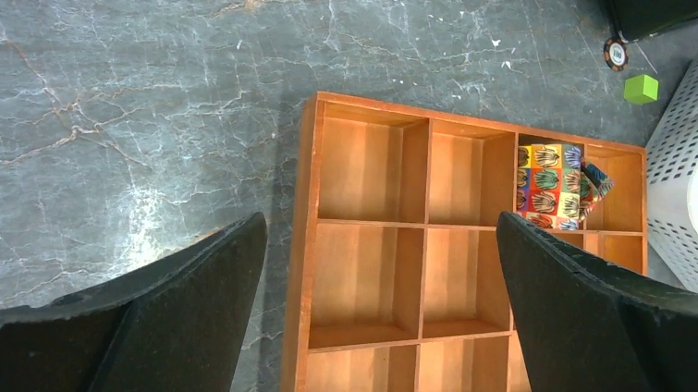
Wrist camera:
- For someone behind the camera facing the same way, is the green cube at (642, 84) on their right-hand side?
- Yes.
- If the green cube at (642, 84) were moved to the opposite side of the gripper, would it then be to the left of the gripper from the camera's view?
- Yes.
